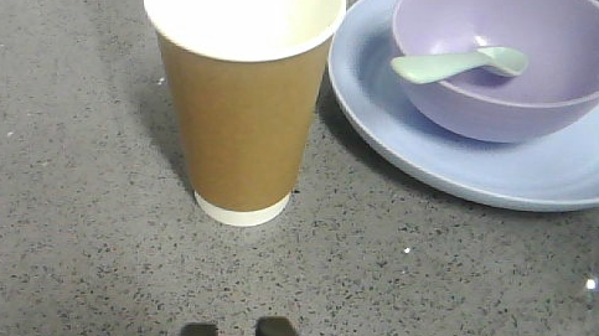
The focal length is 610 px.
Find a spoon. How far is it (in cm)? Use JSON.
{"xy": [502, 60], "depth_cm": 40.5}
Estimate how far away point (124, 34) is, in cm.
47.3
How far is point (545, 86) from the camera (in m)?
0.398
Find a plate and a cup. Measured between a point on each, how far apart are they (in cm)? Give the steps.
Plate: at (585, 165), depth ≈ 36.5 cm
Cup: at (247, 10), depth ≈ 30.9 cm
Difference in the image plane ≈ 21.6 cm
Depth difference = 36.5 − 30.9 = 5.6 cm
Distance = √(difference in the image plane² + depth difference²) = √(21.6² + 5.6²) = 22.3 cm
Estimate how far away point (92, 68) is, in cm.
44.6
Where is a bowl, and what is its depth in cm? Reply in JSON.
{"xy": [466, 9], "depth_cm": 41.6}
